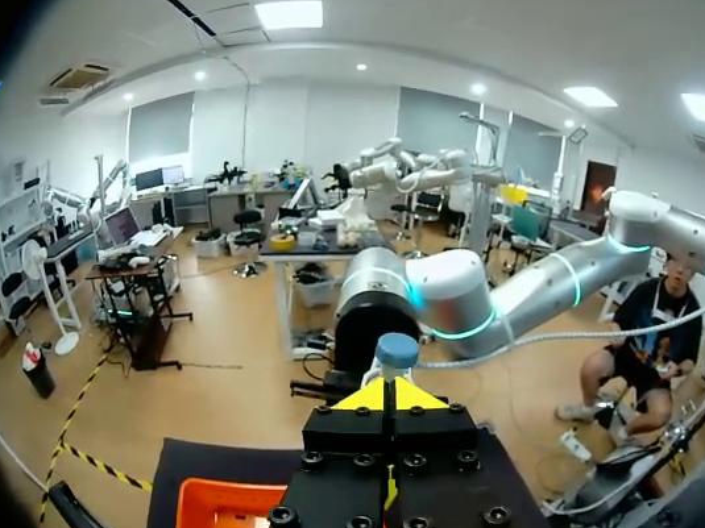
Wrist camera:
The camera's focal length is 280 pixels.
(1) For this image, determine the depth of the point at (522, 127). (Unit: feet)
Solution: 15.2 ft
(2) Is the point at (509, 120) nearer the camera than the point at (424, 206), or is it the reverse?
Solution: The point at (424, 206)
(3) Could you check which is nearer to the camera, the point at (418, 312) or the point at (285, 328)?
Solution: The point at (418, 312)
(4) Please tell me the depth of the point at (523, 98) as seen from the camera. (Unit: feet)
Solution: 10.5 ft
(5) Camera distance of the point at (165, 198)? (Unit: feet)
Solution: 13.2 ft
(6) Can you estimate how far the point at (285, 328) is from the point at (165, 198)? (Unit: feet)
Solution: 13.4 ft
